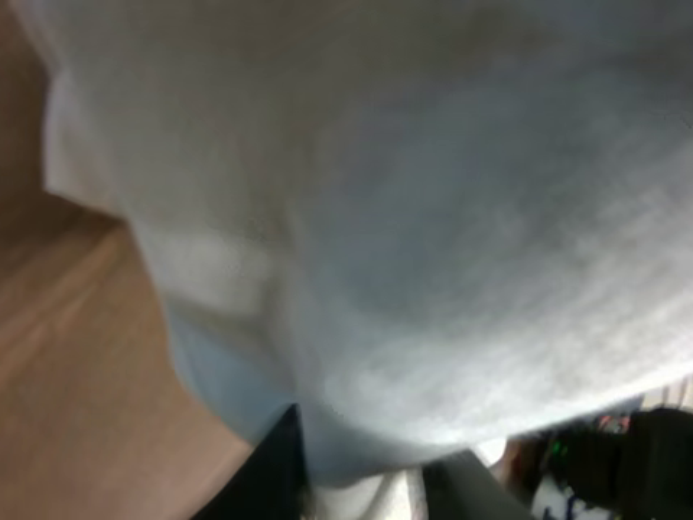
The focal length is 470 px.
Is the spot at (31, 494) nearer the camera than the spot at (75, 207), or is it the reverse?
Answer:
spot at (31, 494)
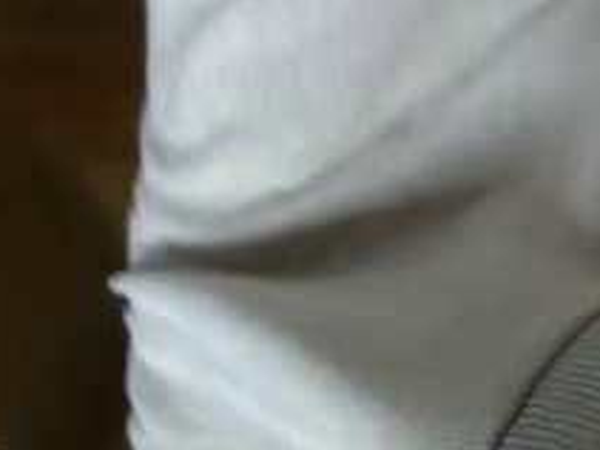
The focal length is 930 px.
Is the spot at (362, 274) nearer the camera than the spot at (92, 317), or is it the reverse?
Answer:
spot at (362, 274)
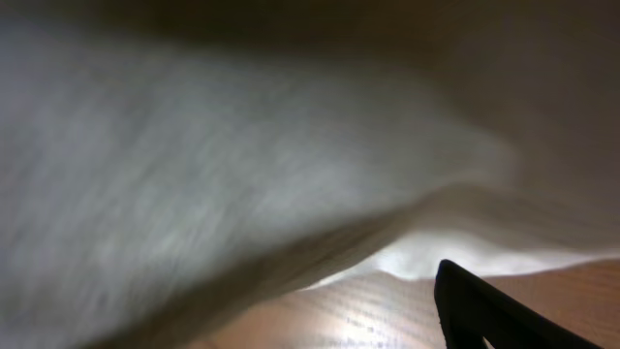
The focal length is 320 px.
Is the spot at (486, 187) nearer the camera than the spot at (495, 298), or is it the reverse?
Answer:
spot at (495, 298)
